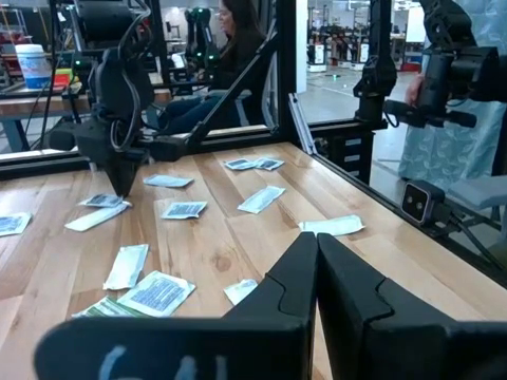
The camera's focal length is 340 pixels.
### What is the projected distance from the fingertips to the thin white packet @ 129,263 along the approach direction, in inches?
9.6 inches

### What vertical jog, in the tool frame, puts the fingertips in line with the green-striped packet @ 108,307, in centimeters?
16.1 centimeters down

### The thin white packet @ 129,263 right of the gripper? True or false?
false

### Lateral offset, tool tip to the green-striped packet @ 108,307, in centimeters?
18.6 centimeters to the left

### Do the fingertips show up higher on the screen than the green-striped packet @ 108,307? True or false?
true

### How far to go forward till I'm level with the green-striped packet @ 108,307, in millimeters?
174 millimeters

